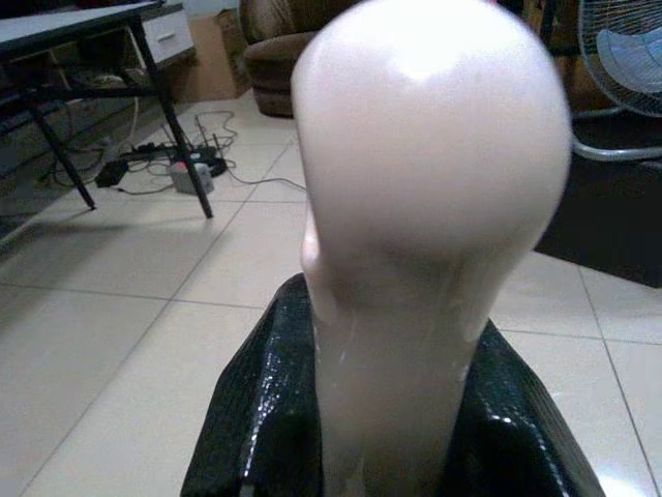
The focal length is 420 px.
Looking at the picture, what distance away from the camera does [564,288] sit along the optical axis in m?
0.934

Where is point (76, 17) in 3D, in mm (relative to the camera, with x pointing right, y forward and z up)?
(-639, 1034, 572)

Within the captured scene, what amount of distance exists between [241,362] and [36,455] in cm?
99.9

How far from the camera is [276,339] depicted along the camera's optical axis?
0.062 m

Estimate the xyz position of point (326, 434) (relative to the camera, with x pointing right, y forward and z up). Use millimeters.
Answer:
(-1, 61, -27)

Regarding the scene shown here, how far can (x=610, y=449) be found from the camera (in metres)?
0.681

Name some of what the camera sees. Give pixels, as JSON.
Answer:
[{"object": "broom handle", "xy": [428, 206]}]

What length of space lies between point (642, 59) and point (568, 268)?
1.477 feet

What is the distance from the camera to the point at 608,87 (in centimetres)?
77.7

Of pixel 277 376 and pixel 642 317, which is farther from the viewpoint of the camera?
pixel 642 317

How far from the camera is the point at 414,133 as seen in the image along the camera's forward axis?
49 millimetres

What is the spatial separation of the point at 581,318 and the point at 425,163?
0.972m

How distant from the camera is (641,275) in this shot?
0.910 metres

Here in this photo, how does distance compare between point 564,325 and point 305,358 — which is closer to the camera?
point 305,358

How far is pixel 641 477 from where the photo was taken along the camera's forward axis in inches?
25.47

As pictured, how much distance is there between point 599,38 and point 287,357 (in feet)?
3.042

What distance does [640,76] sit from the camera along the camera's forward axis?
75.1 centimetres
